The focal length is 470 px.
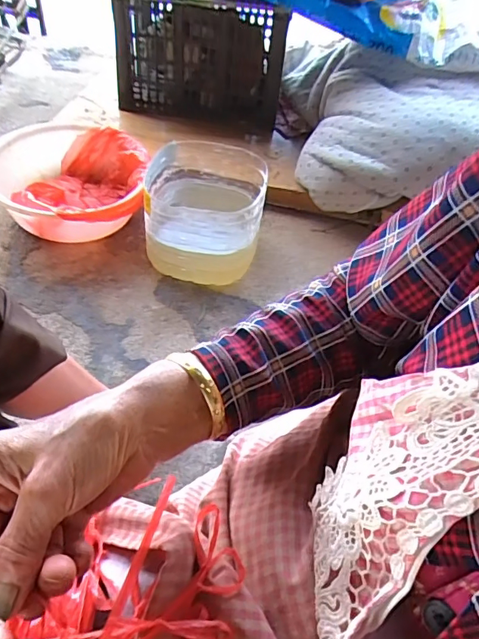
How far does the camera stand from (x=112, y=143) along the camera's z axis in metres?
1.19

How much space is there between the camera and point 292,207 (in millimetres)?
1237

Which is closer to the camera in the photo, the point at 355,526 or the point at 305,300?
the point at 355,526

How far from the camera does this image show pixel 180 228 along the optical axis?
0.96 metres

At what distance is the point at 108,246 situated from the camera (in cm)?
111.3

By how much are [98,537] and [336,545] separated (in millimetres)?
177

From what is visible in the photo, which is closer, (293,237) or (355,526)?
(355,526)

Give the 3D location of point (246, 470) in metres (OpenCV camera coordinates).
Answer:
(0.006, 0.122, 0.377)

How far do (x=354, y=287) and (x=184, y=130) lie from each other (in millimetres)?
1182

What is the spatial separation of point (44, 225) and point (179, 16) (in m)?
0.64

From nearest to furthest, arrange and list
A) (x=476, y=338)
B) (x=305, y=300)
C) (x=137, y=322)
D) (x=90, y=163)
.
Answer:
(x=476, y=338) < (x=305, y=300) < (x=137, y=322) < (x=90, y=163)

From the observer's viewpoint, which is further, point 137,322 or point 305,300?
point 137,322

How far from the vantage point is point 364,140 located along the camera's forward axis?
3.655ft

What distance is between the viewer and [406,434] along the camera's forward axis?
250mm

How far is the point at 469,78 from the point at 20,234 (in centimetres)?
109.4

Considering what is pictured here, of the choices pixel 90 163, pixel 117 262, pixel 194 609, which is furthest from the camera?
pixel 90 163

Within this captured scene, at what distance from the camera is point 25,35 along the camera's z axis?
1.93m

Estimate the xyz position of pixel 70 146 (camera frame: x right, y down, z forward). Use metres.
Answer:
(-0.427, -0.434, 1.211)

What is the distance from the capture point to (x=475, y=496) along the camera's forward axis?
0.683ft

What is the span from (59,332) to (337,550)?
77.6 centimetres

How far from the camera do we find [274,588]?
287 mm

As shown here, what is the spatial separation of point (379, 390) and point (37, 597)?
21.0cm

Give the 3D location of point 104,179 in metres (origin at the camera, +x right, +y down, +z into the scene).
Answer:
(-0.356, -0.367, 1.260)
